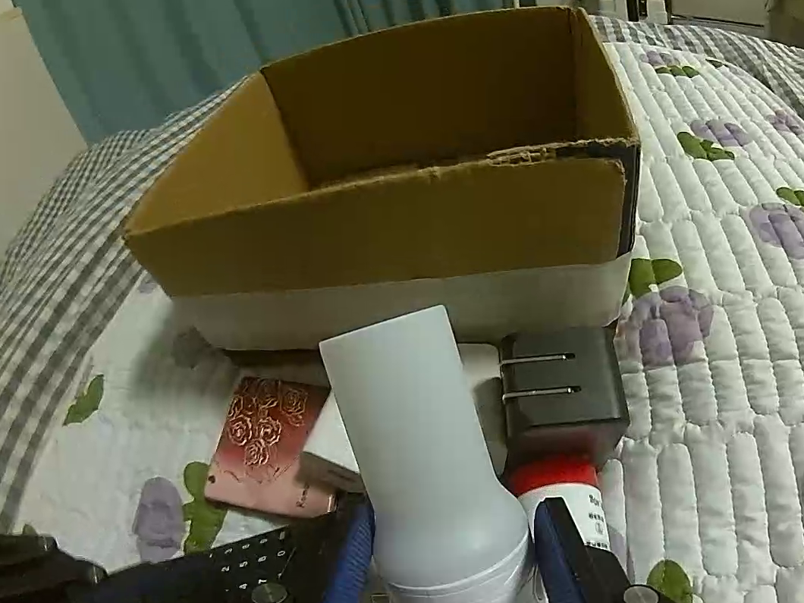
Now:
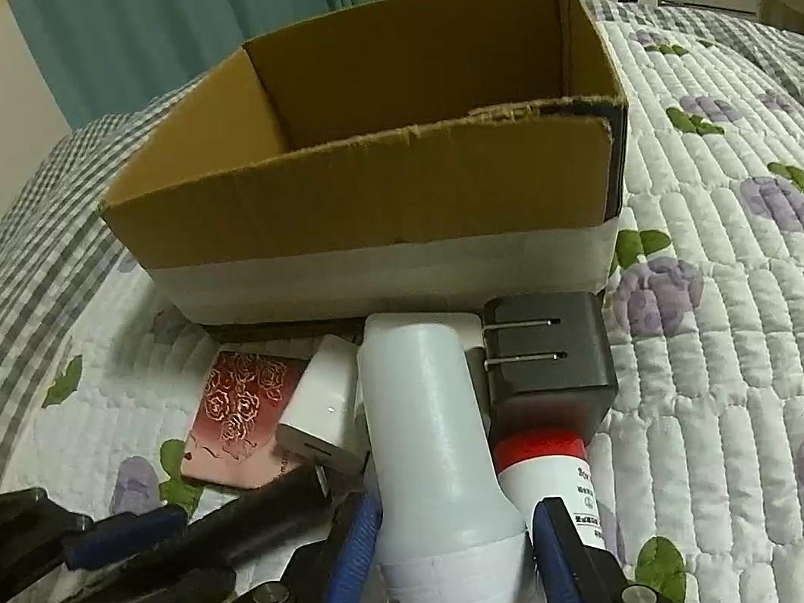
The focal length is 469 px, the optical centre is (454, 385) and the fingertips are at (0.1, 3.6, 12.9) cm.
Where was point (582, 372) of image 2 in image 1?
[595, 405]
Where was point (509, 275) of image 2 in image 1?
[526, 310]
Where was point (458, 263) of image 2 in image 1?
[476, 297]
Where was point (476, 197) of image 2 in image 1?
[494, 235]
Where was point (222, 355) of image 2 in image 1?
[245, 380]
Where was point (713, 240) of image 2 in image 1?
[723, 269]
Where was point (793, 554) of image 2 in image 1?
[796, 576]
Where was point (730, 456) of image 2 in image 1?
[736, 483]
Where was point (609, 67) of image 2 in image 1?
[620, 94]
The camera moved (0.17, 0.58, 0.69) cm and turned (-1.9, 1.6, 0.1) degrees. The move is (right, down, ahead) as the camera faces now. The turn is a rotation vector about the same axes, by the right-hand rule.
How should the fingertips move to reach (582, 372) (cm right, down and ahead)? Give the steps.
Same point in image 1: (595, 405)
Lens distortion: too large to triangulate
Depth by eye: about 14.3 cm
Right of the camera = (x - centre x) * depth / focal length = (582 - 454) * 14.3 / 469 = 3.9 cm
Down from the camera = (y - centre y) * depth / focal length = (372 - 385) * 14.3 / 469 = -0.4 cm
From the fingertips = (right, down, depth) - fingertips = (3.9, -0.4, 14.3) - (0.1, 3.6, 12.9) = (3.8, -4.0, 1.4) cm
Between the fingers? no
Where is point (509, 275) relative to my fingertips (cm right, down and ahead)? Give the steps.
Same point in image 1: (526, 310)
Lens distortion: too large to triangulate
Depth by eye: about 18.0 cm
Right of the camera = (x - centre x) * depth / focal length = (509 - 454) * 18.0 / 469 = 2.1 cm
Down from the camera = (y - centre y) * depth / focal length = (275 - 385) * 18.0 / 469 = -4.2 cm
From the fingertips = (right, down, depth) - fingertips = (2.1, -4.2, 18.0) - (0.1, 3.6, 12.9) = (2.0, -7.8, 5.1) cm
Between the fingers? no
